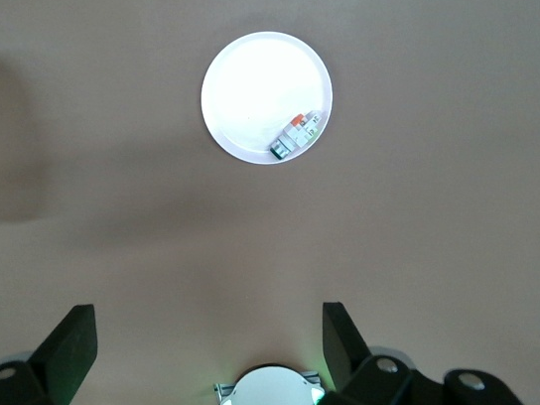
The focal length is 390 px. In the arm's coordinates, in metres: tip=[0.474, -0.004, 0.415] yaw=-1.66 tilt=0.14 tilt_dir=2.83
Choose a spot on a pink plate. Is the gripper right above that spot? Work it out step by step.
Pink plate: pixel (252, 88)
Going straight down, the gripper lands at: (232, 140)
Gap right in the picture ~ 0.030 m
Gap up in the picture ~ 0.074 m
Picture right, in the arm's axes = (cos(yaw), sin(yaw)) = (cos(-1.66), sin(-1.66)) = (-0.089, -0.996)
Picture up, in the arm's axes = (-sin(yaw), cos(yaw)) = (0.996, -0.089)
Move = gap right * picture right + gap up * picture up = 0.030 * (-0.089, -0.996) + 0.074 * (0.996, -0.089) = (0.071, -0.036) m
Goal = tip + move = (0.474, -0.004) + (0.071, -0.036) = (0.545, -0.040) m
Length of the move = sqrt(0.071**2 + (-0.036)**2) = 0.080 m
Lined up (within 0.02 m)? 0.080 >= 0.02, so no
